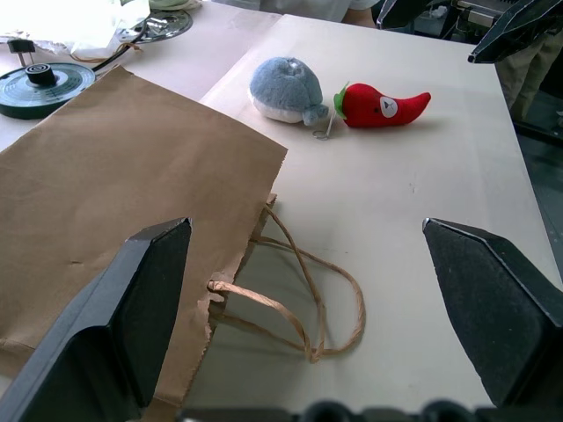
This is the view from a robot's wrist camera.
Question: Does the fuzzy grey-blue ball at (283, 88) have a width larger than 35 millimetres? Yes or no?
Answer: Yes

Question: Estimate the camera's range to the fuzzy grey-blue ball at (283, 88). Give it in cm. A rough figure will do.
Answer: 36

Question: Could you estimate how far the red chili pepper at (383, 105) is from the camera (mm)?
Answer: 378

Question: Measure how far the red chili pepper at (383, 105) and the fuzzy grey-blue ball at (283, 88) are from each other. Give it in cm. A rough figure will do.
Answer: 11

